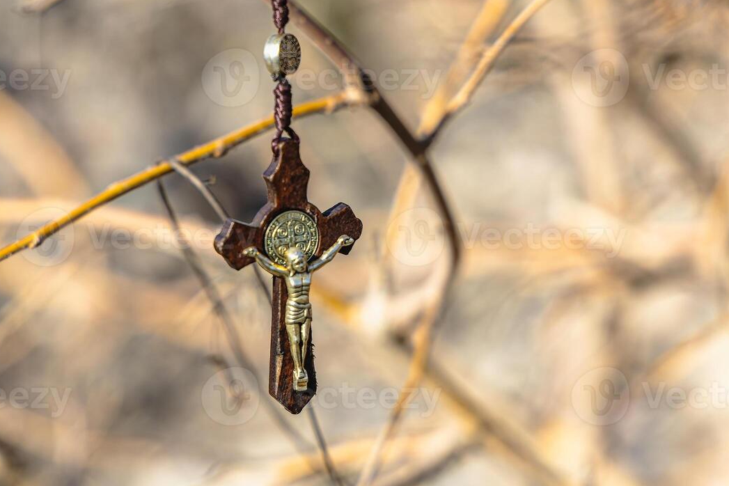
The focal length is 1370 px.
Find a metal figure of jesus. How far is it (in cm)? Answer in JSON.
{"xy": [298, 296], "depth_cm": 22.6}
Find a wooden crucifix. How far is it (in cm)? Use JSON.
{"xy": [289, 264], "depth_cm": 22.5}
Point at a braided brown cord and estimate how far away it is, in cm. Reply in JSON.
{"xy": [280, 79], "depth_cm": 21.5}
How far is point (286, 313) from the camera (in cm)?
22.6
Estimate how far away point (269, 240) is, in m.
0.222
